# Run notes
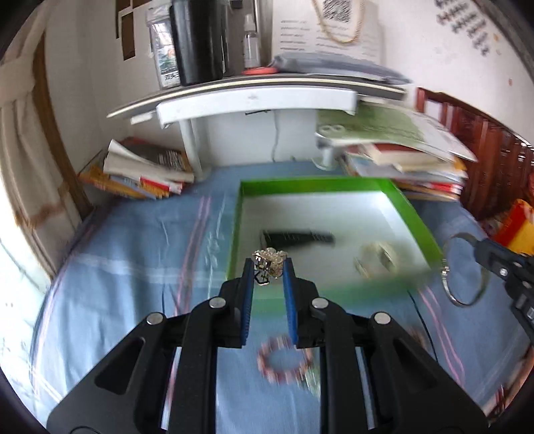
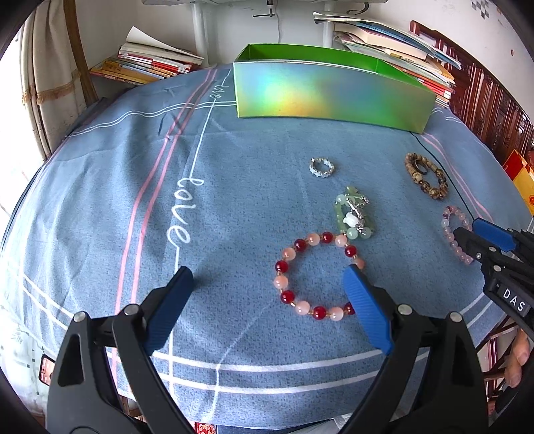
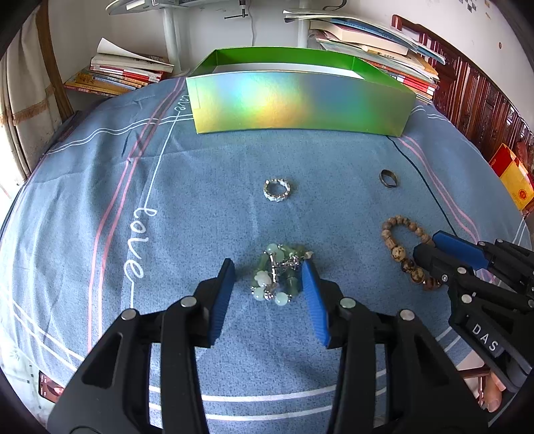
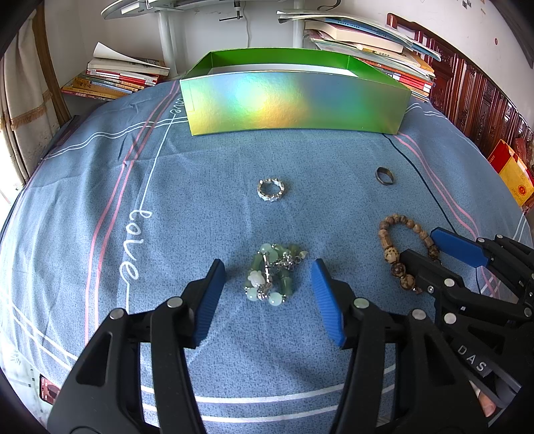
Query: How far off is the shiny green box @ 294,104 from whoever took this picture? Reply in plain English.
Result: I'd estimate 0.199 m.
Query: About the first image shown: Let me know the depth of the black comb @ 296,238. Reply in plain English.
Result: 0.310 m, roughly.
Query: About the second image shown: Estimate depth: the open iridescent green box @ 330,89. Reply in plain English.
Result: Roughly 0.199 m.
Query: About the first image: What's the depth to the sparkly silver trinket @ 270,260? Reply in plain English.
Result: It's 0.121 m away.
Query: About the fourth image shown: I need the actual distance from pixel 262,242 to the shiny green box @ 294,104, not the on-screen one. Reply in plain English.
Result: Best guess: 0.153 m.
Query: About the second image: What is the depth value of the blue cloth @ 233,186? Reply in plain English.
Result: It's about 0.164 m away.
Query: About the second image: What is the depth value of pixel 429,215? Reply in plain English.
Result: The depth is 0.143 m.
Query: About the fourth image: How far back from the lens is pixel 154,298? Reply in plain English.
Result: Looks like 0.113 m.
